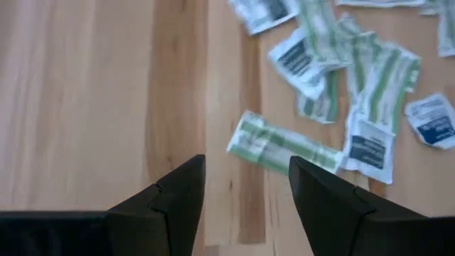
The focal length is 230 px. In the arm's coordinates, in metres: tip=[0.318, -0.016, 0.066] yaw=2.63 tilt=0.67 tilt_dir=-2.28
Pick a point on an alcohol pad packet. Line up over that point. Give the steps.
Alcohol pad packet: pixel (430, 112)
Spot straight below the gripper: (230, 181)
Gap right in the picture ≈ 0.182 m
Gap up in the picture ≈ 0.061 m
Picture right, in the arm's axes = (cos(yaw), sin(yaw)) = (cos(2.63), sin(2.63)) = (-0.872, 0.490)
Picture up, in the arm's axes = (-sin(yaw), cos(yaw)) = (-0.490, -0.872)
Move = gap right × picture right + gap up × picture up = 0.182 × (-0.872, 0.490) + 0.061 × (-0.490, -0.872) = (-0.189, 0.036) m
New position = tip + move = (0.318, -0.016) + (-0.189, 0.036) = (0.129, 0.020) m
Length of the move = √((-0.189)² + 0.036²) = 0.192 m
Lined up before moving (within 0.02 m)? 0.192 ≥ 0.02, so no
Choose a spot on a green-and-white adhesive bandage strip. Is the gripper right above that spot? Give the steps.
Green-and-white adhesive bandage strip: pixel (395, 70)
Spot straight below the gripper: (230, 181)
Gap right in the picture ≈ 0.151 m
Gap up in the picture ≈ 0.099 m
Picture right, in the arm's axes = (cos(yaw), sin(yaw)) = (cos(2.63), sin(2.63)) = (-0.872, 0.490)
Picture up, in the arm's axes = (-sin(yaw), cos(yaw)) = (-0.490, -0.872)
Move = gap right × picture right + gap up × picture up = 0.151 × (-0.872, 0.490) + 0.099 × (-0.490, -0.872) = (-0.180, -0.012) m
New position = tip + move = (0.318, -0.016) + (-0.180, -0.012) = (0.138, -0.028) m
Length of the move = √((-0.180)² + (-0.012)²) = 0.180 m
Lined up (within 0.02 m)? 0.180 ≥ 0.02, so no
